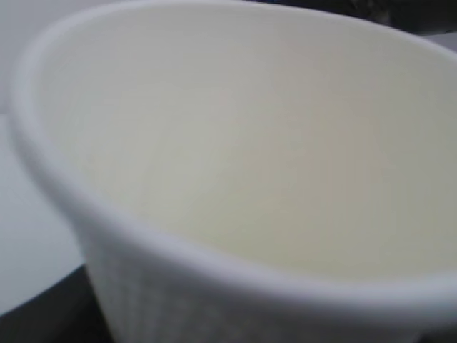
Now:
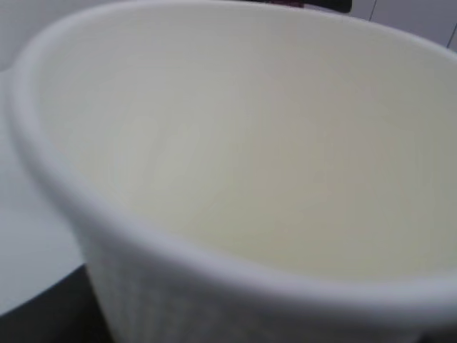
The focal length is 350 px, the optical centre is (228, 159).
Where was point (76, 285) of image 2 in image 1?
on the gripper
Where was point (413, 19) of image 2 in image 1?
out of view
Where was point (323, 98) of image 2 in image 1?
out of view
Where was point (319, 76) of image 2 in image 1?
out of view
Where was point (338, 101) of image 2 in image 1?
out of view
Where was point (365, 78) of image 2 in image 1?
out of view
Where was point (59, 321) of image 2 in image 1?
on the gripper
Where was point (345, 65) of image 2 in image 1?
out of view
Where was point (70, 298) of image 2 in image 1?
on the gripper
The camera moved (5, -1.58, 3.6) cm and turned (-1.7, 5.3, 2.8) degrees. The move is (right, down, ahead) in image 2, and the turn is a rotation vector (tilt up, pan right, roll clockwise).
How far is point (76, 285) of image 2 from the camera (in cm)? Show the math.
Match in image 1: it moves with the camera, so can't triangulate
Depth ≈ 8.3 cm
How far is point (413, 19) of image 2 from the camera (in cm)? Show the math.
Match in image 1: out of view, so can't triangulate
Depth ≈ 147.2 cm
